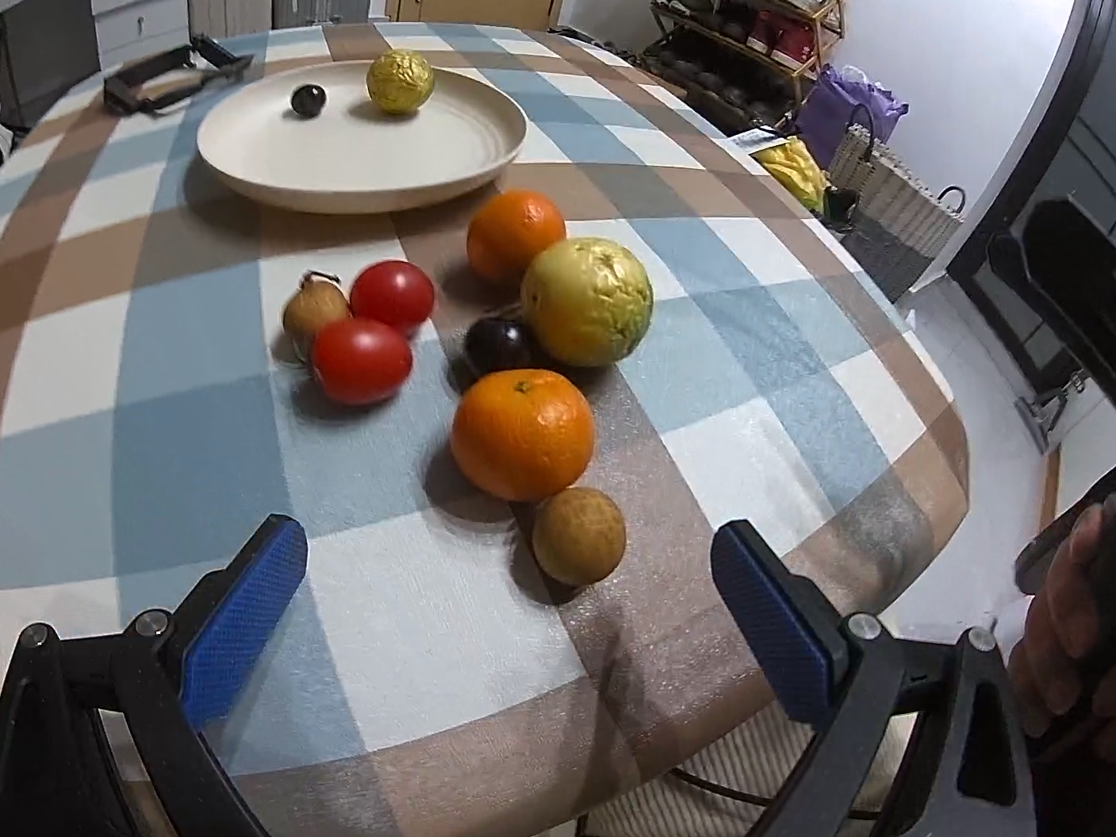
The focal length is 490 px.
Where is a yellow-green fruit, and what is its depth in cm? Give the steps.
Position in the image: (584, 290)
Opposite edges: (521, 302), (653, 302)
Span in the image = 653 - 521 = 132 px
Actual span ≈ 4.6 cm
Depth = focal length * actual span / span in the image = 490 * 4.6 / 132 = 17.1 cm
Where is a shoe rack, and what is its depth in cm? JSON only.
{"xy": [827, 25], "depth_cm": 98.8}
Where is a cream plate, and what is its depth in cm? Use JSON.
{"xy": [355, 158], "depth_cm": 25.3}
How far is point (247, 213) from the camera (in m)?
0.213
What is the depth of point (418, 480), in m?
0.151
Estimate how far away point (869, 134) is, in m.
0.756
